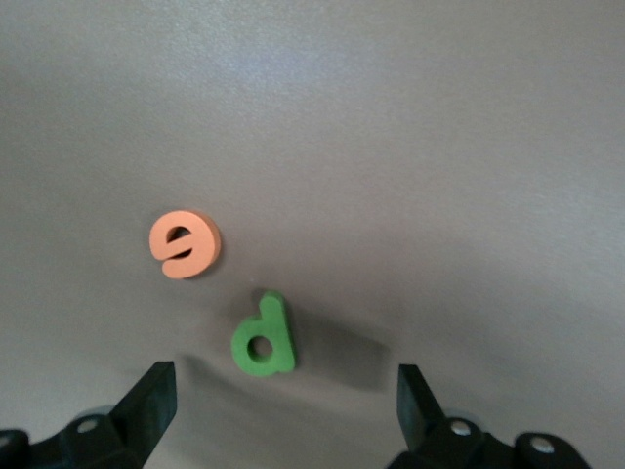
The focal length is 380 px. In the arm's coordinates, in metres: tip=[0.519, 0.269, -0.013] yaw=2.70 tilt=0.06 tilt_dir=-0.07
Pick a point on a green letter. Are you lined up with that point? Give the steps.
Green letter: at (270, 324)
Spot straight below the gripper: (290, 373)
Offset right in the picture ≈ -0.006 m
Offset up in the picture ≈ 0.027 m
Picture right, in the arm's axes = (cos(yaw), sin(yaw)) = (cos(2.70), sin(2.70)) = (-0.904, 0.427)
Picture up, in the arm's axes = (-sin(yaw), cos(yaw)) = (-0.427, -0.904)
Move = offset right × picture right + offset up × picture up = -0.006 × (-0.904, 0.427) + 0.027 × (-0.427, -0.904) = (-0.006, -0.027) m
Target = tip + move = (0.519, 0.269) + (-0.006, -0.027) = (0.513, 0.242) m
Distance to move = √((-0.006)² + (-0.027)²) = 0.028 m
Lined up (within 0.02 m)? 0.028 ≥ 0.02, so no
